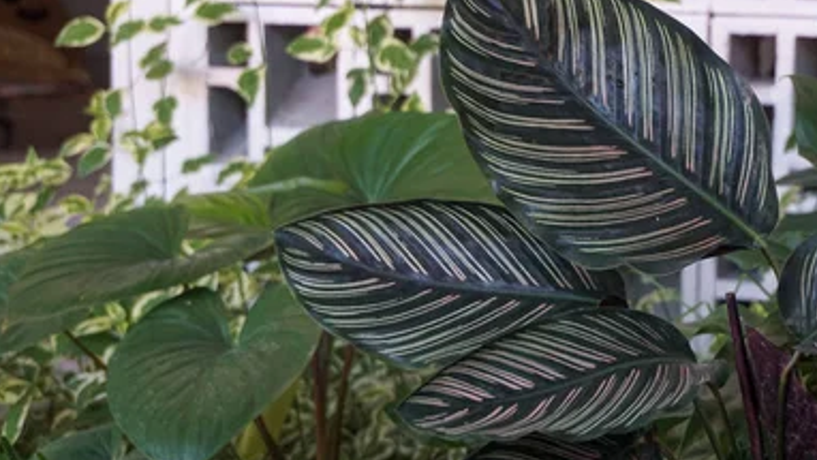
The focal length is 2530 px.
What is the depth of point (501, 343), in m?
1.62
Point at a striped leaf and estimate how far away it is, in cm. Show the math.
Position in the image: (430, 279)
Edges: (281, 266), (619, 292)
Apparent span = √((619 - 281)² + (292 - 266)²) = 339 px
Physical span ≈ 22.0 cm
Depth = focal length · physical span / apparent span = 2530 · 22.0 / 339 = 164.2 cm
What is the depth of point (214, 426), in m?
1.92
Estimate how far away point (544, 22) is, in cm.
157.6
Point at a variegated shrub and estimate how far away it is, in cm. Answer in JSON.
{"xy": [668, 204], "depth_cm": 160.9}
